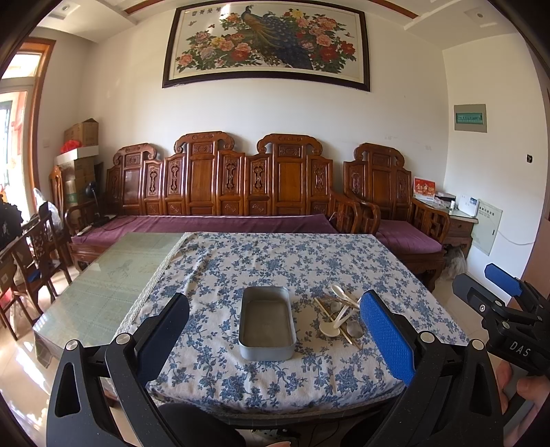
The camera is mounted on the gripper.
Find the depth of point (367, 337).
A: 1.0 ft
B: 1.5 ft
B: 1.5 ft
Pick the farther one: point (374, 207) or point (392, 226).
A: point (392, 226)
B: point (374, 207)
A: point (392, 226)
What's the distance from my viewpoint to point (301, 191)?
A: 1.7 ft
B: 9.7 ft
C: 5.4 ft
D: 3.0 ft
C: 5.4 ft
